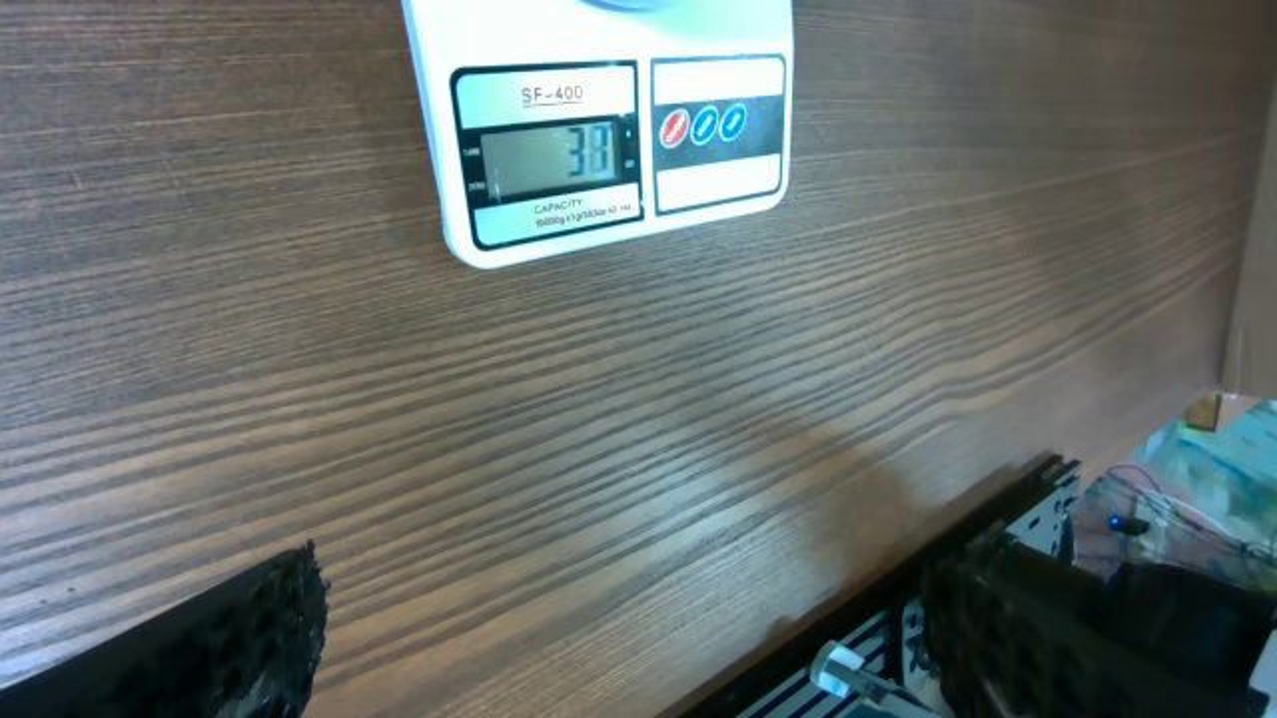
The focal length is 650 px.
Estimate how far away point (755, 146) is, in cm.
26.3
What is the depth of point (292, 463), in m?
0.205
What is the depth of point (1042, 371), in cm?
48.0
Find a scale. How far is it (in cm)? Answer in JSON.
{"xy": [609, 106], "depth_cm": 22.0}
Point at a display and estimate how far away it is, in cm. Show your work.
Pixel: (543, 158)
Opposite edges: (546, 127), (555, 187)
Size in pixels = √((555 - 546)² + (187 - 127)²) = 61 px
Actual size ≈ 1.9 cm
Distance from the camera = focal length · actual size / size in pixels = 650 · 1.9 / 61 = 20.2 cm
